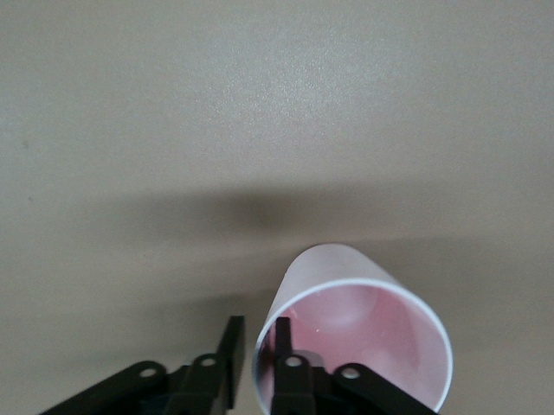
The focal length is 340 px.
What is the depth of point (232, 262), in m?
0.20
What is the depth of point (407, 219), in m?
0.20
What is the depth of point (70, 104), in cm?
18.7
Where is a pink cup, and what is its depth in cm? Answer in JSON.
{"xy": [352, 315], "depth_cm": 19.8}
